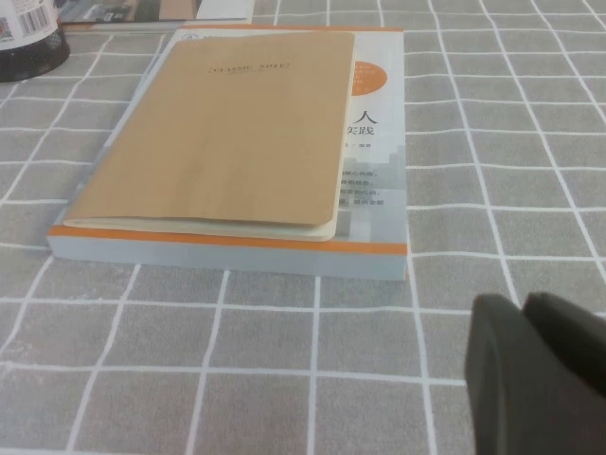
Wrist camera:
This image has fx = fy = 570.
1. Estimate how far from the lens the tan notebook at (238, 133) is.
34.2 centimeters
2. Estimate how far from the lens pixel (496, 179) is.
34.7 centimeters
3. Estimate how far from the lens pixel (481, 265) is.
29.5 centimeters
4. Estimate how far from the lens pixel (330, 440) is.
22.8 centimeters
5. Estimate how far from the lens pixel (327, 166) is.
31.6 centimeters
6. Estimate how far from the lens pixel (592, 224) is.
31.5 centimeters
